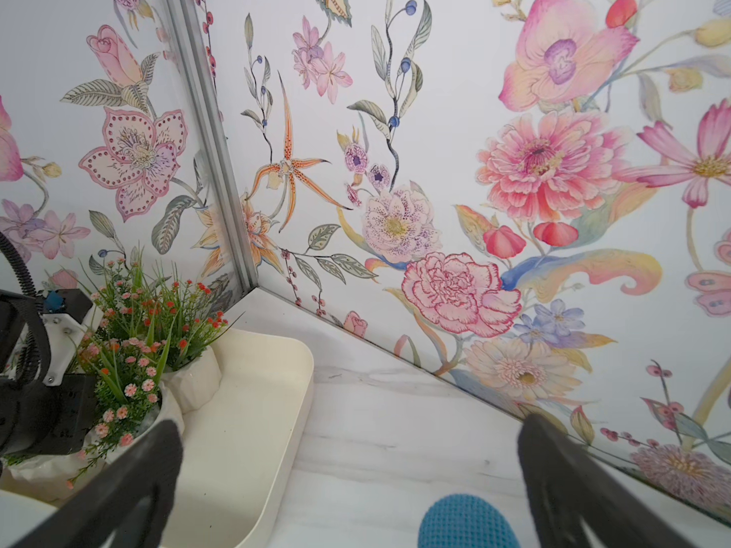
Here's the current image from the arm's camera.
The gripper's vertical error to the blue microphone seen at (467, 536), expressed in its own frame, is 6.4cm down.
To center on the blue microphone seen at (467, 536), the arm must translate right.
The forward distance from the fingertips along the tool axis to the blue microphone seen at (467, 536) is 1.0cm.
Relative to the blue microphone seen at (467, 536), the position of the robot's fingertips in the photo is higher.
